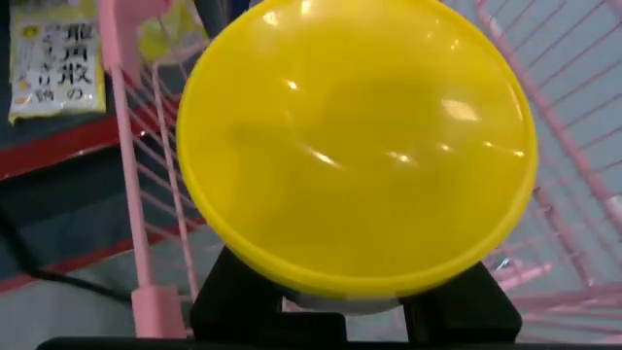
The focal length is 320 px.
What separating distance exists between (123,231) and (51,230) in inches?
7.24

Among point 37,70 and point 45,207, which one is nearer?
point 37,70

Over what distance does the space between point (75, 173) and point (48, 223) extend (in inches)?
5.31

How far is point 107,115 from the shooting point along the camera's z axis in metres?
0.447

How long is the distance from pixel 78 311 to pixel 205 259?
34.5 centimetres

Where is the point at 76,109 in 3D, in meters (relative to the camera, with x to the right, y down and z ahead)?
(-0.315, -0.096, 0.438)

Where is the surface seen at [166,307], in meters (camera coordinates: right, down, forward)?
(-0.073, 0.066, 0.166)

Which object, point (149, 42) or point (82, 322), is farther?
point (82, 322)

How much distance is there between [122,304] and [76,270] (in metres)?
0.146

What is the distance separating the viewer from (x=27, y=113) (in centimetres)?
43.5

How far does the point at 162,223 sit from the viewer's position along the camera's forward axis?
2.576ft

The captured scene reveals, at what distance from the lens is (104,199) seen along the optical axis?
0.806 m

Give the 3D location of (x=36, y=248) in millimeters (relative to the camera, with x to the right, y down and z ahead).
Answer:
(-660, 167, 788)

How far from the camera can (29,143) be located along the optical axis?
445 millimetres

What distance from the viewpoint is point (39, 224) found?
0.803 meters

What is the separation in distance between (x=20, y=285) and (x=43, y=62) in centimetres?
64.3

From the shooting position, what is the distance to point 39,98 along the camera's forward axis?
43.4 centimetres

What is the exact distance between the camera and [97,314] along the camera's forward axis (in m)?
0.828

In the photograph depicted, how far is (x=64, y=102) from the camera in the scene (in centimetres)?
43.5

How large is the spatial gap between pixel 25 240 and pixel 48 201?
0.335 feet

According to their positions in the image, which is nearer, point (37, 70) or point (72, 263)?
point (37, 70)
